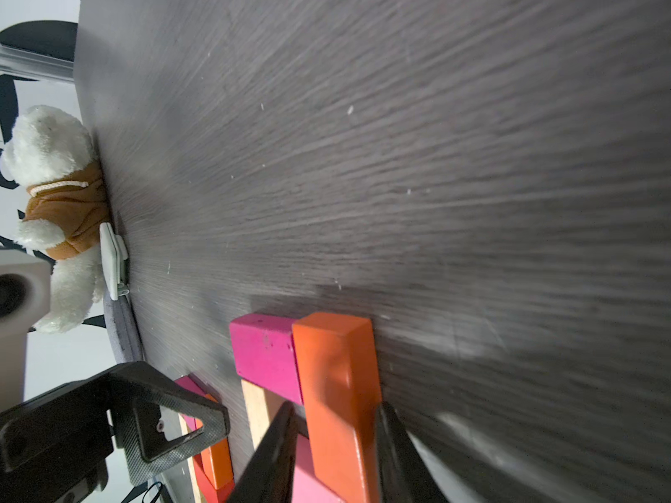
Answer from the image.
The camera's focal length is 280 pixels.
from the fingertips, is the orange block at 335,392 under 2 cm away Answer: Yes
